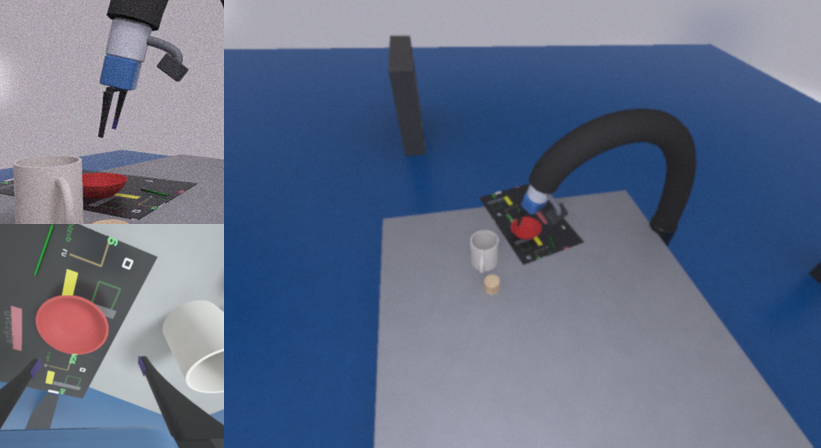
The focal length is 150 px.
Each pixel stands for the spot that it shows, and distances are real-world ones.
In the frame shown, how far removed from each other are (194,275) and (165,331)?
7.9cm

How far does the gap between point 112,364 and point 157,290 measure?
15.5 cm

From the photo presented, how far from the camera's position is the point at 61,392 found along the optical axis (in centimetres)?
34.5

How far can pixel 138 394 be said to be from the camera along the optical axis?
0.359 meters

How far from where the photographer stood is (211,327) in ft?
0.538

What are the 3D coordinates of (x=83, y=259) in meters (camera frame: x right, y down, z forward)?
(-0.033, -0.089, 0.168)

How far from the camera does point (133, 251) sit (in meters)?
0.166

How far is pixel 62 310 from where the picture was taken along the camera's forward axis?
205 millimetres

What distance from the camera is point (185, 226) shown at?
15.6 cm

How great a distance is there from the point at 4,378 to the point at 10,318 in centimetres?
17.2

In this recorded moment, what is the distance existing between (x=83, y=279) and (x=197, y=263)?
13.6 cm

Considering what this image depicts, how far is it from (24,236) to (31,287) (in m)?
0.056

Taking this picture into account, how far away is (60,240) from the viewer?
0.156 m

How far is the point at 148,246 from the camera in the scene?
16.5cm

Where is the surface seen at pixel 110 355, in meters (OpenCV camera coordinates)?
(-0.004, 0.036, 0.272)

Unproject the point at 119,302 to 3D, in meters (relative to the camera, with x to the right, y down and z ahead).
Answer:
(0.009, -0.046, 0.204)

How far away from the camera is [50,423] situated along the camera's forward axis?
1707mm
